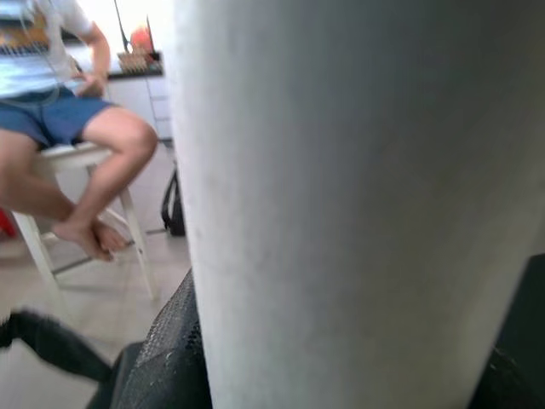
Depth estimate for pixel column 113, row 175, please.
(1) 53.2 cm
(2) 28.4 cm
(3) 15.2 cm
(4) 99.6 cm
(4)

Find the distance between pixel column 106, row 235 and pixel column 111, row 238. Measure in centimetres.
1.8 cm

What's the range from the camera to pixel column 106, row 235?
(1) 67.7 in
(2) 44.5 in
(2)

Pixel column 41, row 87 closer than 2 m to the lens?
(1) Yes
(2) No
(1)

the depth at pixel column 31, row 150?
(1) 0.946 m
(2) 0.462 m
(1)

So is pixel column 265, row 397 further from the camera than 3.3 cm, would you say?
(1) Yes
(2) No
(1)

